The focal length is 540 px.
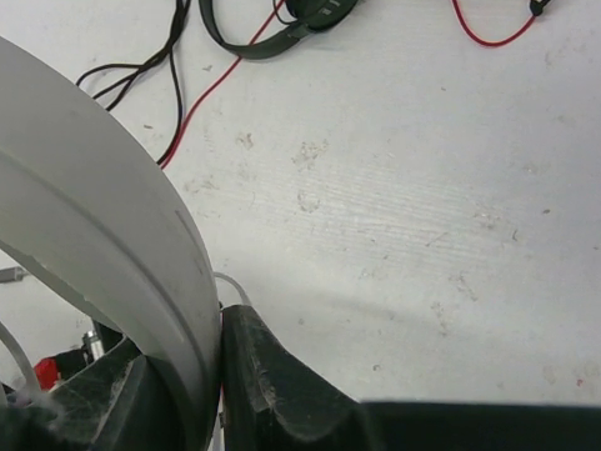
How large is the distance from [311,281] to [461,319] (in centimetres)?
13.1

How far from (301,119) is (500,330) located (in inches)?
10.06

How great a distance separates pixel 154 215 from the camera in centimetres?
9.6

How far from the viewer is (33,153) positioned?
7.5cm

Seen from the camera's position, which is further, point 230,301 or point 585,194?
point 230,301

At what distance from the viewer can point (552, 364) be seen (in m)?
0.445

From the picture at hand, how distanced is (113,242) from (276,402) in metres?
0.035

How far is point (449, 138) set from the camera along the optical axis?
49.0 centimetres

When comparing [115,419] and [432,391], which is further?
[432,391]

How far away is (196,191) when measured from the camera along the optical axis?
0.563m

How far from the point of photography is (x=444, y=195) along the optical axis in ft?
1.593

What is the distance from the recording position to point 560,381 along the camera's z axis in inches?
17.40

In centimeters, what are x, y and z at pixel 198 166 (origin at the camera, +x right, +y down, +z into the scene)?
(-10.9, -6.2, 56.6)

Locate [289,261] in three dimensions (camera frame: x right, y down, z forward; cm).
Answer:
(-1.2, 3.5, 52.2)

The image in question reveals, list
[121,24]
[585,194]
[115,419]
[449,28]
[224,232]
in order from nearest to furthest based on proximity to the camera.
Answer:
[115,419] < [585,194] < [449,28] < [224,232] < [121,24]

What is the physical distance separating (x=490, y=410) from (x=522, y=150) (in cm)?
47.1

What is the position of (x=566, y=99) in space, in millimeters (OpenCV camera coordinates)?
(206, -99, 466)

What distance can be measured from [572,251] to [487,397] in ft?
0.430

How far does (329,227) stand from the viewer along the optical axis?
1.685ft

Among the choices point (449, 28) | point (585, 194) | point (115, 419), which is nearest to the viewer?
point (115, 419)

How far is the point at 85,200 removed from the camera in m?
0.080

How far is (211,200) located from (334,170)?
0.130m

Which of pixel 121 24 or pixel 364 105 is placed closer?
pixel 364 105
